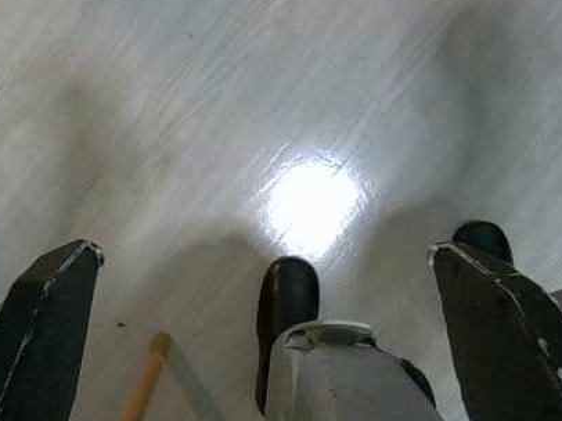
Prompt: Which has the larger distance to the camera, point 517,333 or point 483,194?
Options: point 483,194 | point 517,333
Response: point 483,194

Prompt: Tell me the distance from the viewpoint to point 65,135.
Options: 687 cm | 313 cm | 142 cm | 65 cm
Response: 65 cm

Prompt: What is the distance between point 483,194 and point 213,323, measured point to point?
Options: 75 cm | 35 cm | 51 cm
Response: 35 cm

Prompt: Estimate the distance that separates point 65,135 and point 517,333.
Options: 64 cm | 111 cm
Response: 64 cm

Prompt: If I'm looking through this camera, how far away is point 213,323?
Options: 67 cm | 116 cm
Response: 67 cm

